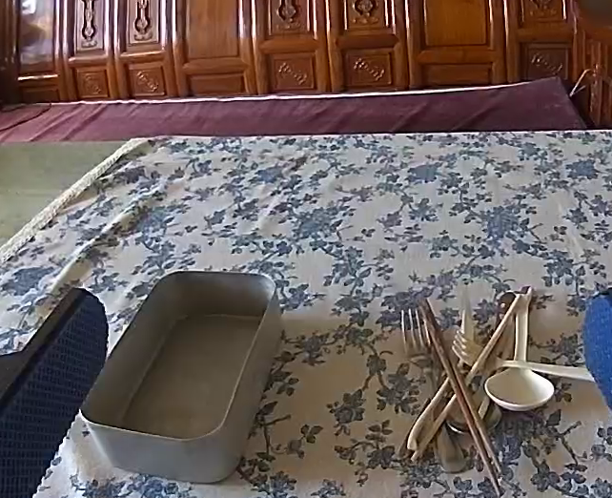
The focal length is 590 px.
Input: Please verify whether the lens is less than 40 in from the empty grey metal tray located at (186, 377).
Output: yes
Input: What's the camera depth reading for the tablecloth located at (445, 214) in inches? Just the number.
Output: 28.5
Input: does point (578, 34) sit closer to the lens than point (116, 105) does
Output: yes
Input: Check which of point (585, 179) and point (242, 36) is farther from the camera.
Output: point (242, 36)
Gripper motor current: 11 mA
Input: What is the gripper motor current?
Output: The gripper motor current is 11 mA.
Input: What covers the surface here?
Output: The surface is covered by a pale cloth with a blue floral pattern.
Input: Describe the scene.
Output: An empty grey metal container sits on the left of a floral cloth, with a loose pile of utensils to its right. Dark blue textured gripper parts show at both side edges. Behind the cloth are a maroon covering and carved, polished wooden panels.
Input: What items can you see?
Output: I can see an empty metal container, a pile of utensils including forks, chopsticks and a white spoon or ladle, a floral cloth, and carved wooden panels behind.
